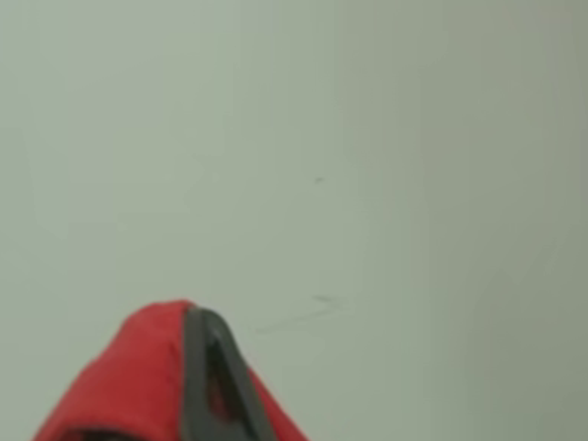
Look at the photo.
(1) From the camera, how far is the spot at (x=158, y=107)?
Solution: Somewhere near 17.8 inches.
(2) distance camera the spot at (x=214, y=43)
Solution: The spot at (x=214, y=43) sits about 19.0 inches away.
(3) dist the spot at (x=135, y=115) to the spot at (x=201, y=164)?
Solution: Best guess: 2.1 inches.
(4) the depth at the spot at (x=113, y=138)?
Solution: Depth: 16.9 inches.
